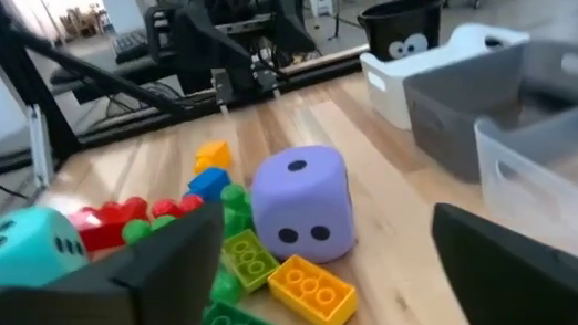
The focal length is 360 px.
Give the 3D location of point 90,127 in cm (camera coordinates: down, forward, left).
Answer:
(-7.2, 74.3, 40.8)

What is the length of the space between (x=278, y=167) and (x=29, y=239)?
0.226m

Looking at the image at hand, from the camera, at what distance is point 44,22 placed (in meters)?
4.259

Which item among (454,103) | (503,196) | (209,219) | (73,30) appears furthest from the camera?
(73,30)

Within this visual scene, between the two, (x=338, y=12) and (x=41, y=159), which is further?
(x=338, y=12)

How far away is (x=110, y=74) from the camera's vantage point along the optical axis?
25.62 inches

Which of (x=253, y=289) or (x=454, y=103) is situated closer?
(x=253, y=289)

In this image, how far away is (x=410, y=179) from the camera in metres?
0.391

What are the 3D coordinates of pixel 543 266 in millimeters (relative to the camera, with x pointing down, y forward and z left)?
(19, 65, -47)

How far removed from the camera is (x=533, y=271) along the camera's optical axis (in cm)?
6.6

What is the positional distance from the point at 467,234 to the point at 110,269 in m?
0.079

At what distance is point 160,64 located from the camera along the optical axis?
13.80 inches

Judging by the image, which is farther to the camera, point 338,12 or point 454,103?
point 338,12

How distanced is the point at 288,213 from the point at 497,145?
0.554 ft

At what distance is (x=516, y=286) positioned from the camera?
0.233ft

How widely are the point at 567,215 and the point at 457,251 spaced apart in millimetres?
196

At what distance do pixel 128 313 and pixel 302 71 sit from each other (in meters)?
0.732

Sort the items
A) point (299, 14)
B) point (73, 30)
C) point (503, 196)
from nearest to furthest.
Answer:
point (503, 196), point (299, 14), point (73, 30)

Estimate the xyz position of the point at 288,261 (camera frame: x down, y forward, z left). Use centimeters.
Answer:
(8.1, 29.5, 0.0)

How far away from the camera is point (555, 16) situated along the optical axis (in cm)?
271.7

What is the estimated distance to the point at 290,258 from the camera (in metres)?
0.309

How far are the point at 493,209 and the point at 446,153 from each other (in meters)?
0.078

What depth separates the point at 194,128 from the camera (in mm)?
665
